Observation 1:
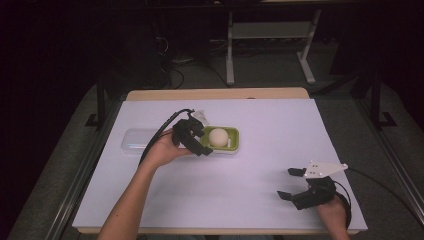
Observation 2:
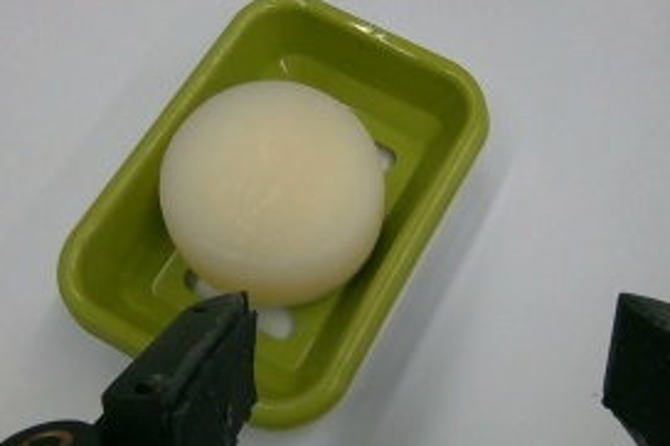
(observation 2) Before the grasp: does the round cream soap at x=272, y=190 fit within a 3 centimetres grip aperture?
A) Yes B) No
B)
